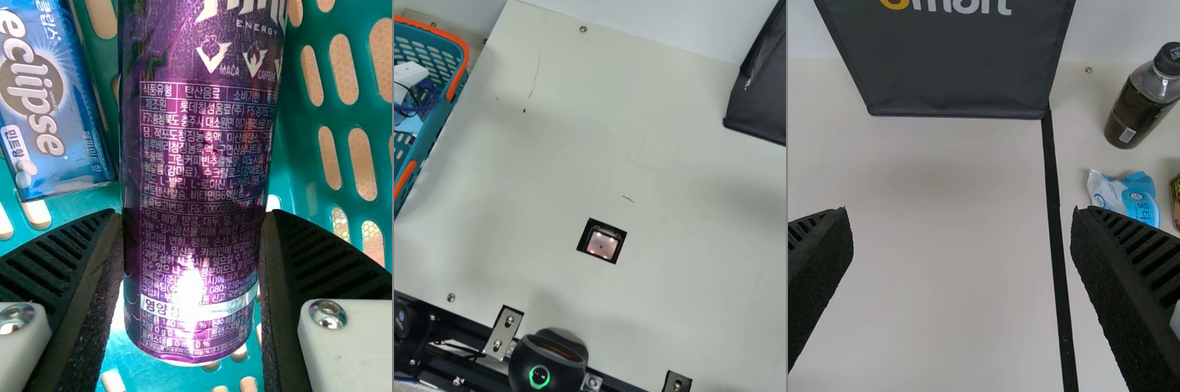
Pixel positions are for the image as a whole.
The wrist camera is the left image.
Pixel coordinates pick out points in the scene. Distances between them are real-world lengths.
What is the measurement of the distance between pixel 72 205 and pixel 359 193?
126 mm

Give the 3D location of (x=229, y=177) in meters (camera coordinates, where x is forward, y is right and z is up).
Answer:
(0.094, 0.010, 0.006)

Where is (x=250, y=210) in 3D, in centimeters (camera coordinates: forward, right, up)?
(10.2, 1.8, -0.5)

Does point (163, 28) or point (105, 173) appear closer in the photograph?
point (163, 28)

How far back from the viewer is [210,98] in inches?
3.43

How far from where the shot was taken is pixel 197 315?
0.341 ft

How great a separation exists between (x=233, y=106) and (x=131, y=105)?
0.030 meters

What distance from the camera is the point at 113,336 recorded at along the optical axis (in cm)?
17.7

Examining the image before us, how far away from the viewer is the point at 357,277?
0.261 feet

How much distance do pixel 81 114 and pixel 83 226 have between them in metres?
0.043

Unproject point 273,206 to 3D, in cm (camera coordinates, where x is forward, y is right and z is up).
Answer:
(16.2, 4.0, -0.5)

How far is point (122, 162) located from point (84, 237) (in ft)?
0.090

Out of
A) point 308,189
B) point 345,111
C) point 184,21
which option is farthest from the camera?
point 308,189

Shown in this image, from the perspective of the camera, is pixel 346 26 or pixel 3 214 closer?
pixel 346 26

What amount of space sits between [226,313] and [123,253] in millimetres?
41

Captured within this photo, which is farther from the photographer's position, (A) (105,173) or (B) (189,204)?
(A) (105,173)

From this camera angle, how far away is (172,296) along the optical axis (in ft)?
0.337

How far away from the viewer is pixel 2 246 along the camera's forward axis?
0.515 ft

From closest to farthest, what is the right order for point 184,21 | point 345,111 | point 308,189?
point 184,21 < point 345,111 < point 308,189

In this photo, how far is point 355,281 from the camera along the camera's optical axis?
79 millimetres

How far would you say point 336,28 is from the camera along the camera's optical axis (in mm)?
101

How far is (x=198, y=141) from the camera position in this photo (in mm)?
90
